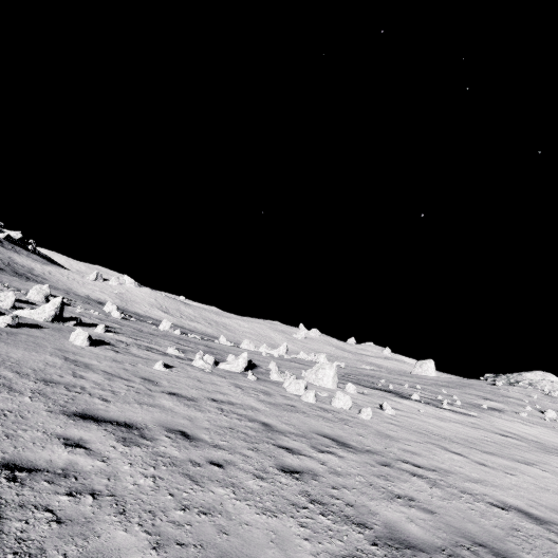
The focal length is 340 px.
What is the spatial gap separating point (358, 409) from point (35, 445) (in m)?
10.8

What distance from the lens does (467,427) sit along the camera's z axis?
1439 centimetres

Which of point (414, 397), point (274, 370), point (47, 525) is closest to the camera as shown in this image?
point (47, 525)

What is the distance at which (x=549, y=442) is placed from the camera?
50.8 feet

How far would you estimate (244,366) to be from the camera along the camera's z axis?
1509 centimetres

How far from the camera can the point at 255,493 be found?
5.02m

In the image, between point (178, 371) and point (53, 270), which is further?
point (53, 270)

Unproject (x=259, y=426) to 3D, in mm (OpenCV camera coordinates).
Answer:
(-484, 3711, 8269)

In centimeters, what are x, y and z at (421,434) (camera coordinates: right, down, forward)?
(486, 540, 1132)

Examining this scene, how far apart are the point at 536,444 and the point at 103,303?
53159 mm

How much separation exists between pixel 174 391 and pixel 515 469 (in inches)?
410

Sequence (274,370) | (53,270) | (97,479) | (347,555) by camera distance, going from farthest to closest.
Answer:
(53,270) > (274,370) > (97,479) > (347,555)

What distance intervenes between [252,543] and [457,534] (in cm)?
366

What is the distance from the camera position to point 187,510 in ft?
13.7

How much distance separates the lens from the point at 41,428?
5.36 meters

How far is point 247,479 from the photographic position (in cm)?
539

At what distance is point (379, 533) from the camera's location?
4.77 metres

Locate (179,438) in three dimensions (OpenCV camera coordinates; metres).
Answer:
(-1.91, 3.07, 6.36)

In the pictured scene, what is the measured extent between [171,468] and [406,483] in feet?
15.9

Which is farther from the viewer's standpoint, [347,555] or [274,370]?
[274,370]

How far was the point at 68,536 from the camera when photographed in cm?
326

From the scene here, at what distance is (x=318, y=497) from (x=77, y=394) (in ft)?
18.2

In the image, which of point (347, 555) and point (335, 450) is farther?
point (335, 450)
